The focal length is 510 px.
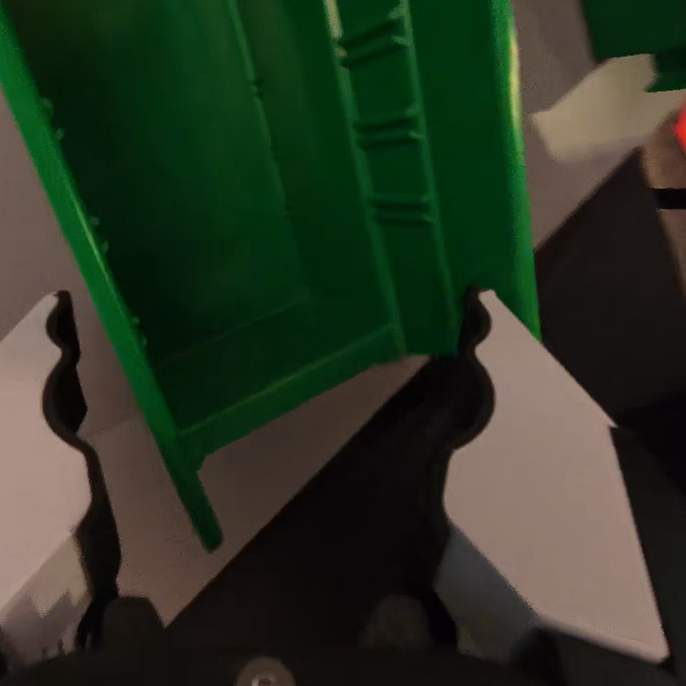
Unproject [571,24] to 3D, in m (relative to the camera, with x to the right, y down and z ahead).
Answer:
(0.110, -0.159, 0.273)

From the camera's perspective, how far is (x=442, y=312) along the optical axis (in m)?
0.16

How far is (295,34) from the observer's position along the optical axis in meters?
0.14

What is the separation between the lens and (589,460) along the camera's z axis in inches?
3.36

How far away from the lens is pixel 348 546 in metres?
0.29

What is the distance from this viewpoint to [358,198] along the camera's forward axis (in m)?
0.16

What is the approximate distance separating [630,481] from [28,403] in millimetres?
97

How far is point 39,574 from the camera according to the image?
0.192ft

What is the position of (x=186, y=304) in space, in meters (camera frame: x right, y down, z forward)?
(-0.055, -0.013, 0.170)

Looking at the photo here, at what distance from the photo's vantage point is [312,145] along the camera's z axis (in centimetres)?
15.8

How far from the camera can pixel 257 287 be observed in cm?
18.0

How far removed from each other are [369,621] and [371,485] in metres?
0.09

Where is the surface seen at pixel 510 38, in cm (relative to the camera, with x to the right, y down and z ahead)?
(3.4, -6.5, 11.4)

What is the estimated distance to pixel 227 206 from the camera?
167mm
